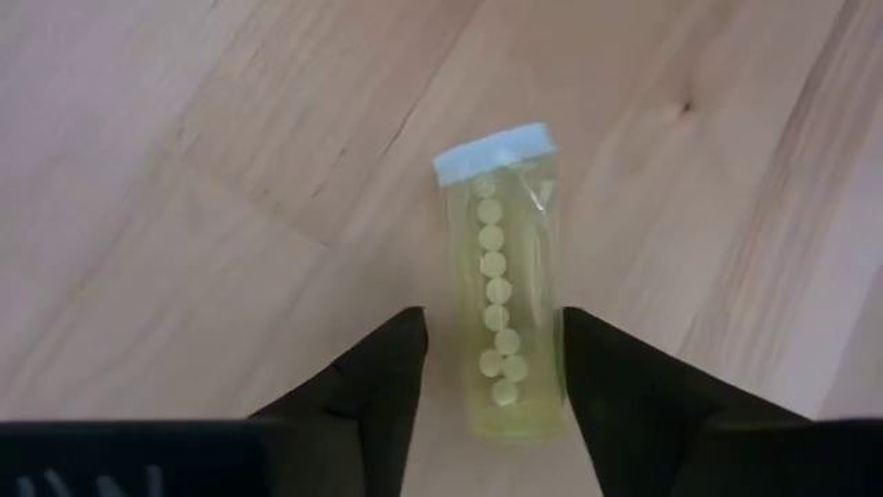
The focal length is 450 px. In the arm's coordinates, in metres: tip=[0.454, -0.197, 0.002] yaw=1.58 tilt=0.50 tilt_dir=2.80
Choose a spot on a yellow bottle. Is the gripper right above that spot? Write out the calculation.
Yellow bottle: pixel (505, 289)
Going straight down, the gripper lands at: (485, 331)
Gap right in the image ≈ 0.005 m
Gap up in the image ≈ 0.010 m
Image right, in the arm's axes = (cos(yaw), sin(yaw)) = (cos(1.58), sin(1.58)) = (-0.009, 1.000)
Image up, in the arm's axes = (-sin(yaw), cos(yaw)) = (-1.000, -0.009)
Move = gap right × image right + gap up × image up = 0.005 × (-0.009, 1.000) + 0.010 × (-1.000, -0.009) = (-0.010, 0.005) m
New position = tip + move = (0.454, -0.197) + (-0.010, 0.005) = (0.444, -0.192) m
Distance to move = √((-0.010)² + 0.005²) = 0.011 m
Lined up (within 0.02 m)? 0.011 < 0.02, so yes
